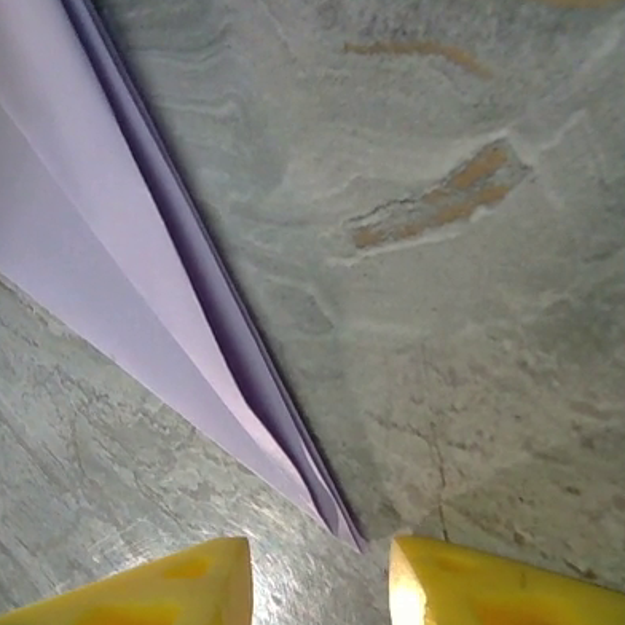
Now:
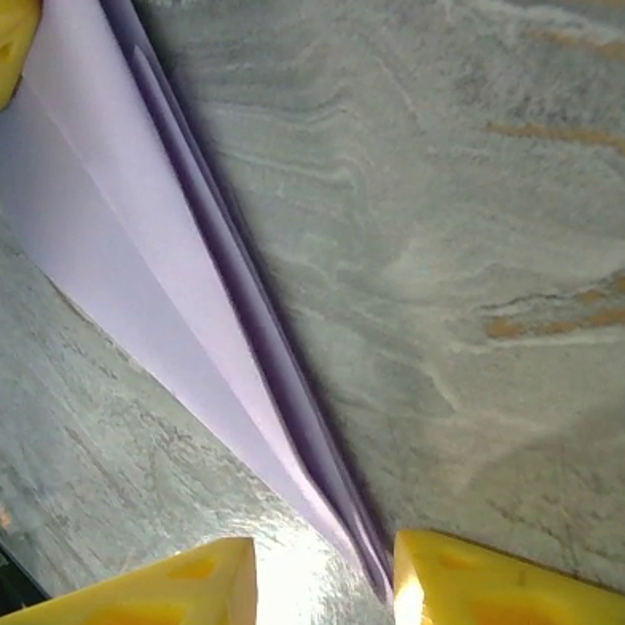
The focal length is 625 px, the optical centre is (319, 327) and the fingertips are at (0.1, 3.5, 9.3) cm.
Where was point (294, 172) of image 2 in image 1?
[189, 111]
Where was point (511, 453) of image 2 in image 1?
[382, 360]
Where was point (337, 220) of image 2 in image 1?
[227, 153]
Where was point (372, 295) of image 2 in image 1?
[259, 222]
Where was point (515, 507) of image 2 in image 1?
[389, 414]
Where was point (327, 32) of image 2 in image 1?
out of view
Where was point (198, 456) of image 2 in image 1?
[115, 415]
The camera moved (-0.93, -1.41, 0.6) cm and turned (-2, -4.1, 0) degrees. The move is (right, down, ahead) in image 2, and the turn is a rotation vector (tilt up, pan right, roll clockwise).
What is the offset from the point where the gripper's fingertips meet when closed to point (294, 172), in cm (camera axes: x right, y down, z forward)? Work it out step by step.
In image 1: (189, 111)
Lens distortion: small
Corrected for the turn = (189, 111) rotated by (2, 4.1, 0) degrees = (234, 89)
Disparity in y = 89 − 172 = -83 px
Pixels from centre = 89 − 327 = -238 px
Depth = (focal length × move down − pixels from centre × move ahead) ÷ disparity = (625 × (-1.41) − (-238) × 0.6) ÷ (-83) = (-881.25 − (-142.8)) ÷ (-83) = -738.45 ÷ (-83) = 8.9 cm
Right of the camera = (x − centre x) × depth ÷ focal length = (294 − 319) × 8.9 ÷ 625 = -0.4 cm
Down from the camera = (y − centre y) × depth ÷ focal length = (172 − 327) × 8.9 ÷ 625 = -2.2 cm
From the fingertips = (right, down, depth) − fingertips = (-0.4, -2.2, 8.9) − (0.1, 3.5, 9.3) = (-0.5, -5.7, -0.4) cm
Between the fingers? no
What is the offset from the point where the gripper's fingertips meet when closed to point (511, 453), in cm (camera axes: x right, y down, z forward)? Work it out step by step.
In image 1: (382, 360)
Lens distortion: small
Corrected for the turn = (382, 360) rotated by (2, 4.1, 0) degrees = (427, 338)
Disparity in y = 338 − 453 = -115 px
Pixels from centre = 338 − 327 = 11 px
Depth = (focal length × move down − pixels from centre × move ahead) ÷ disparity = (625 × (-1.41) − 11 × 0.6) ÷ (-115) = (-881.25 − 6.6) ÷ (-115) = -887.85 ÷ (-115) = 7.7 cm
Right of the camera = (x − centre x) × depth ÷ focal length = (511 − 319) × 7.7 ÷ 625 = 2.4 cm
Down from the camera = (y − centre y) × depth ÷ focal length = (453 − 327) × 7.7 ÷ 625 = 1.6 cm
From the fingertips = (right, down, depth) − fingertips = (2.4, 1.6, 7.7) − (0.1, 3.5, 9.3) = (2.3, -1.9, -1.6) cm
Between the fingers? no
